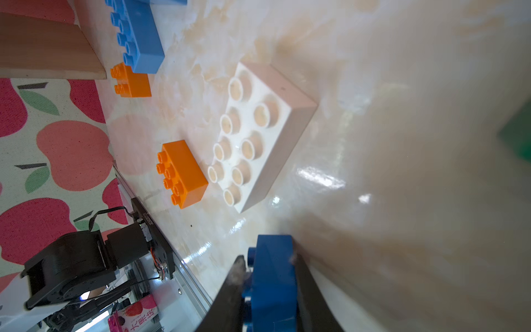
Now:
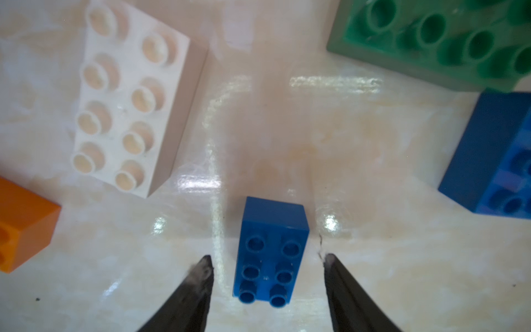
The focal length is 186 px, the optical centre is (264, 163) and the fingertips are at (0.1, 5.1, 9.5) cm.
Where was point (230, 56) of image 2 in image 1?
[338, 116]
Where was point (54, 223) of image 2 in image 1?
[204, 191]
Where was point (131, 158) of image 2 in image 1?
[235, 184]
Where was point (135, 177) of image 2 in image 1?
[234, 198]
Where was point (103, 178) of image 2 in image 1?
[221, 186]
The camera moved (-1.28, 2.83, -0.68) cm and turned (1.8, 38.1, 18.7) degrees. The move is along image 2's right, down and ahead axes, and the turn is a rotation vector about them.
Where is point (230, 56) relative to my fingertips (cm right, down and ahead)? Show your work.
Match in image 1: (338, 116)
Lens distortion: small
Without the rotation = (338, 116) rotated by (-1.8, -38.1, -18.7) degrees = (193, 122)
Shift in y = 122 − 56 = 66 px
Pixels from centre = 122 − 163 = -41 px
Depth = (focal length × move down − pixels from centre × move ahead) / shift = (186 × 2.83 − (-41) × (-0.68)) / 66 = (526.38 − 27.88) / 66 = 498.5 / 66 = 7.6 cm
Right of the camera ≈ -1.4 cm
Down from the camera ≈ -4.0 cm
Offset = (right, down, depth) − fingertips = (-1.4, -4.0, 7.6) − (0.1, 5.1, 9.5) = (-1.5, -9.1, -1.9) cm
Would closing now pinch that exact spot? no
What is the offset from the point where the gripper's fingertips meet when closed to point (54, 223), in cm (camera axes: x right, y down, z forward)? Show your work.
Match in image 1: (204, 191)
Lens distortion: small
Without the rotation = (204, 191) rotated by (-1.8, -38.1, -18.7) degrees = (19, 276)
Shift in y = 276 − 223 = 53 px
Pixels from centre = 276 − 163 = 113 px
Depth = (focal length × move down − pixels from centre × move ahead) / shift = (186 × 2.83 − 113 × (-0.68)) / 53 = (526.38 − (-76.84)) / 53 = 603.22 / 53 = 11.4 cm
Right of the camera ≈ -12.9 cm
Down from the camera ≈ 3.5 cm
Offset = (right, down, depth) − fingertips = (-12.9, 3.5, 11.4) − (0.1, 5.1, 9.5) = (-13.0, -1.6, 1.9) cm
Would closing now pinch that exact spot? no
